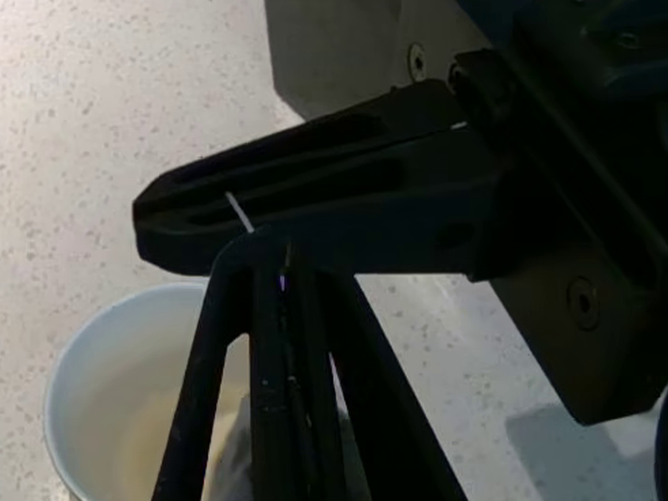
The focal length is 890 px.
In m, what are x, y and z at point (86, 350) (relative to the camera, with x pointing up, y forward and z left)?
(-0.035, 0.305, 0.087)

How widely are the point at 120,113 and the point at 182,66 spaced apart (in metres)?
0.04

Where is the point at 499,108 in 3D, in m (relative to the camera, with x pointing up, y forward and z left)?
(0.027, 0.180, -0.031)

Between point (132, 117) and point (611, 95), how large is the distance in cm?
34.4

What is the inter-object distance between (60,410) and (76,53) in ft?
0.85

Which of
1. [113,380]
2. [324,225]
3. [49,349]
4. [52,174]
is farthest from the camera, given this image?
[52,174]

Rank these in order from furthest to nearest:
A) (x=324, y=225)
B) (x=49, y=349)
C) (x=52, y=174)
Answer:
(x=52, y=174) > (x=49, y=349) > (x=324, y=225)

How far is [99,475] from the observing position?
0.30m

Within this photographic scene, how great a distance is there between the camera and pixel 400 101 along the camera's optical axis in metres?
0.19

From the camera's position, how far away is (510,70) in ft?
0.60

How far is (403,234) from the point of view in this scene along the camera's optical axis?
0.18m

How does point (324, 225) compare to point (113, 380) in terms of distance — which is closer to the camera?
point (324, 225)

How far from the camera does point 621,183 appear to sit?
0.16 m

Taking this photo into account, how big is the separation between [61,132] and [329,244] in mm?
328

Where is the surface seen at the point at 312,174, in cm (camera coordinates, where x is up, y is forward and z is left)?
(1.5, 18.0, 0.5)

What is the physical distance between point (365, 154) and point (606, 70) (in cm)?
4.6

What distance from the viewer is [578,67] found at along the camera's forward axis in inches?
6.66

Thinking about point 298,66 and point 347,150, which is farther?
point 298,66

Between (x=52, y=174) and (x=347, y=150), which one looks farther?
(x=52, y=174)

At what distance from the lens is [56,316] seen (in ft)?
1.35

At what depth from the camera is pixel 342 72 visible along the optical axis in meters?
0.40

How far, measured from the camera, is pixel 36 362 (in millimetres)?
400

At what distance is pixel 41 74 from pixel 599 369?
39.4 centimetres
